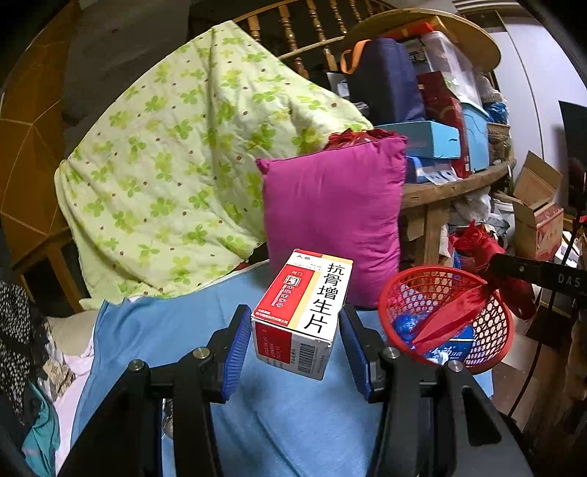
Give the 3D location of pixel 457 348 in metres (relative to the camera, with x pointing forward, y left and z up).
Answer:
(0.284, -0.282, -0.165)

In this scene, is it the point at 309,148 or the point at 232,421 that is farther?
the point at 309,148

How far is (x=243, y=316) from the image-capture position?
0.102m

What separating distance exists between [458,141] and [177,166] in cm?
116.6

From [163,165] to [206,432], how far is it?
111.9cm

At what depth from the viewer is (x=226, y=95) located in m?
0.731

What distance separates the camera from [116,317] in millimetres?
552

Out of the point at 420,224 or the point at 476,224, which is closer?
the point at 420,224

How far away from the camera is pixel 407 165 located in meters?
0.561

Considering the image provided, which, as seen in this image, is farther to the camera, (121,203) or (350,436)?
(121,203)

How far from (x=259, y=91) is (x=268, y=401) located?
95.6cm

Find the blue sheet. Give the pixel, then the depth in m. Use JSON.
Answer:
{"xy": [279, 415], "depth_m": 0.297}

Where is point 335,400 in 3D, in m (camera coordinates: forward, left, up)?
(0.307, -0.070, -0.244)

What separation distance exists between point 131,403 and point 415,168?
70.1 centimetres

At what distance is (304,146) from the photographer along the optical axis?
654 millimetres

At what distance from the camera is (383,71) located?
517 millimetres

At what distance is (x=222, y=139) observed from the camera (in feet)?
2.562

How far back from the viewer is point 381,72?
0.523 meters
